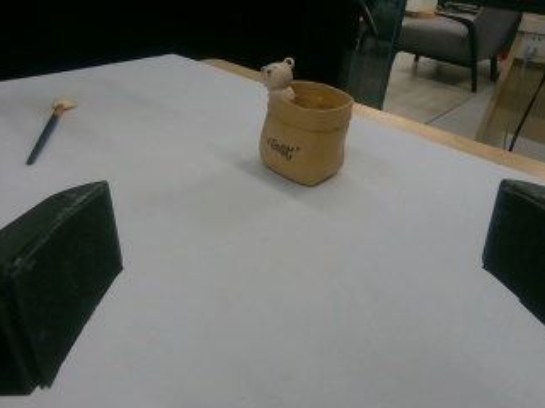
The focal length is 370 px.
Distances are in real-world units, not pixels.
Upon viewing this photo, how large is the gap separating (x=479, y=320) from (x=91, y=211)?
0.791 feet

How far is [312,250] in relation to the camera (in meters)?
0.279

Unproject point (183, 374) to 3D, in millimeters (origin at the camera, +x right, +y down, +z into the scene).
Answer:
(-47, 90, 193)

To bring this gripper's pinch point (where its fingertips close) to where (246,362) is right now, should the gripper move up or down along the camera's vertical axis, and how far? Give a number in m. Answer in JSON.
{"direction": "down", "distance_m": 0.080}

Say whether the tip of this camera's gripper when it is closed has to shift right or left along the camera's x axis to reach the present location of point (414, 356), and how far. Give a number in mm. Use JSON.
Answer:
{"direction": "right", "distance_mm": 71}

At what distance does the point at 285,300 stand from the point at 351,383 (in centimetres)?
6.4

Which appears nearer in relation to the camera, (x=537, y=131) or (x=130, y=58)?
(x=130, y=58)

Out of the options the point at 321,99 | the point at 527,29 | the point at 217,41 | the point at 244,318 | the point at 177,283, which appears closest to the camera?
the point at 244,318

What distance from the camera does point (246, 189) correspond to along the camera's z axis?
1.132 ft

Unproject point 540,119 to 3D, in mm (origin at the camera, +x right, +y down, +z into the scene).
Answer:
(991, -311, 1349)

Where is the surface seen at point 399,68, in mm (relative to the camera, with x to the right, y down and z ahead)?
(1210, -1290, 3508)

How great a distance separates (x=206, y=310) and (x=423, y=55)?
3370 mm

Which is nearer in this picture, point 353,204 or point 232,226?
point 232,226

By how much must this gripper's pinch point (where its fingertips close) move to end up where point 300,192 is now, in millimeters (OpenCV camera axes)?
(16, -17, 232)

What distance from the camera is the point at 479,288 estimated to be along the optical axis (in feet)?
0.840

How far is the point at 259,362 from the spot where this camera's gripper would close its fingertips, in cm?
12.1

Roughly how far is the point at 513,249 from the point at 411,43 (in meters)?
3.416

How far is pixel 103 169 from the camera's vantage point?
0.362 meters

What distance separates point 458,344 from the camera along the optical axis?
0.712 ft

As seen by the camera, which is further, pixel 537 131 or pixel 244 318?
pixel 537 131

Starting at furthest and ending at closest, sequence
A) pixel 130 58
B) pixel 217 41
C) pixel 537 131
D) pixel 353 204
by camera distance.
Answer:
pixel 537 131 > pixel 217 41 > pixel 130 58 > pixel 353 204

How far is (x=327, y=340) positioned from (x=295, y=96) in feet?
0.777

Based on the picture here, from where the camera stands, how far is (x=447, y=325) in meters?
0.228

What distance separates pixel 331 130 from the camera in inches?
12.76

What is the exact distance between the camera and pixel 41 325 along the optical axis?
6.2 centimetres

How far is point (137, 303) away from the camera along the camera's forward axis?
22.9 cm

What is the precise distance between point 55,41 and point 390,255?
2.467 ft
